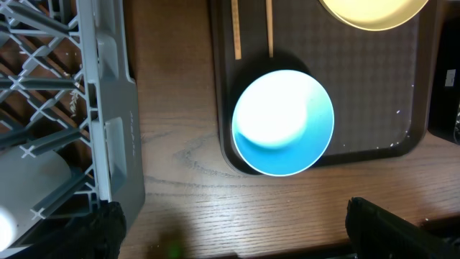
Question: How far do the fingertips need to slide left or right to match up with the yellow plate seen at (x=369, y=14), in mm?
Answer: 180mm to the right

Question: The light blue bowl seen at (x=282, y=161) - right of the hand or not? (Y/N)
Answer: Y

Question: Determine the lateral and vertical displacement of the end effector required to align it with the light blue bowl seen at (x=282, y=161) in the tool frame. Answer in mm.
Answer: 63mm to the right, 89mm down

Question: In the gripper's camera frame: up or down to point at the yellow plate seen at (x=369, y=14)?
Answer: up

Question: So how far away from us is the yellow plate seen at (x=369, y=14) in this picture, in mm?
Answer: 300mm

